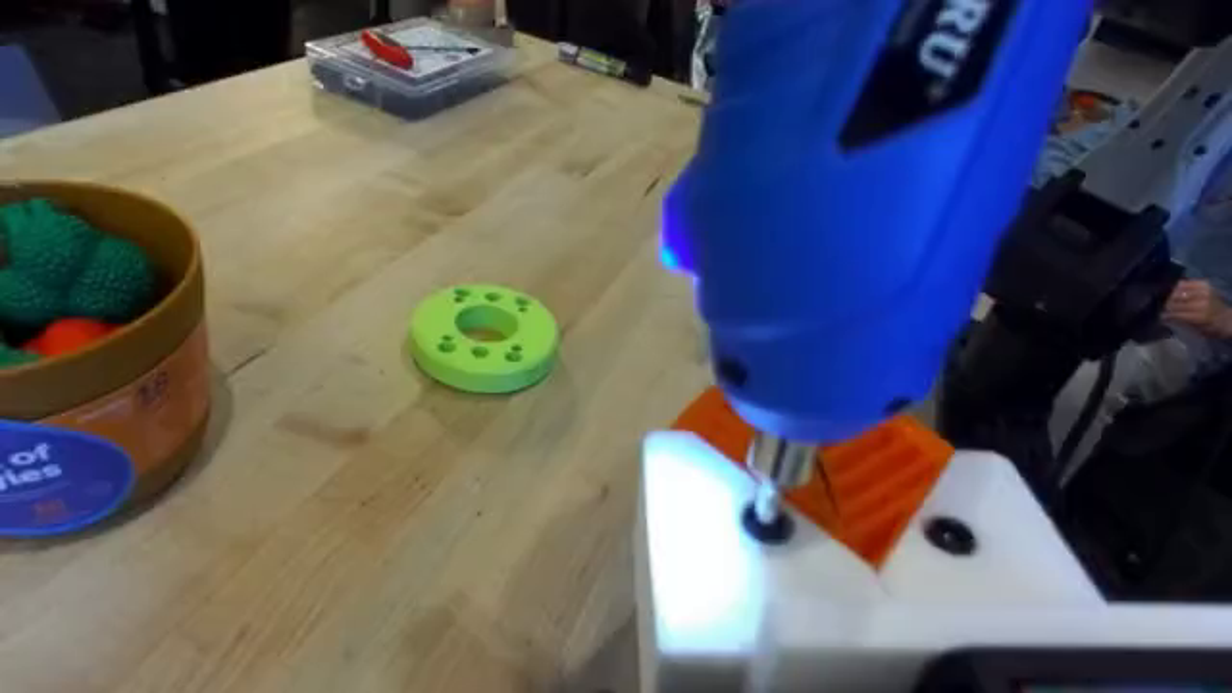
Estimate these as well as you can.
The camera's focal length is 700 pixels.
Width of the green disc @ column 486, row 335 please. (Unit: inches) A rough figure will do.
The true width of the green disc @ column 486, row 335 is 3 inches.
